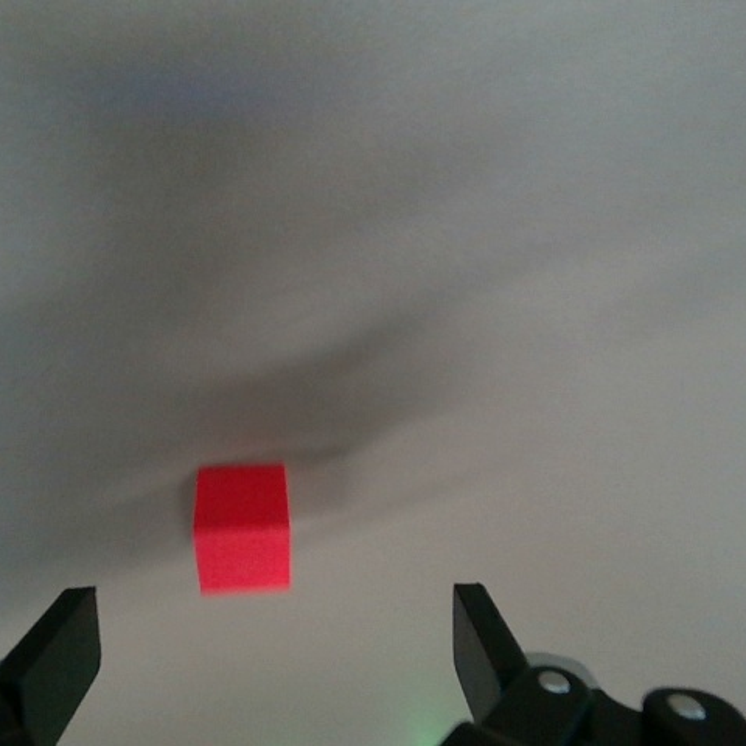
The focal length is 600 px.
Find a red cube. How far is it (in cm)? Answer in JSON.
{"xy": [243, 530], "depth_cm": 21.9}
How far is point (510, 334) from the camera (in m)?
0.218
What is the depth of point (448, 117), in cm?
17.4
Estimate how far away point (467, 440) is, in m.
0.246
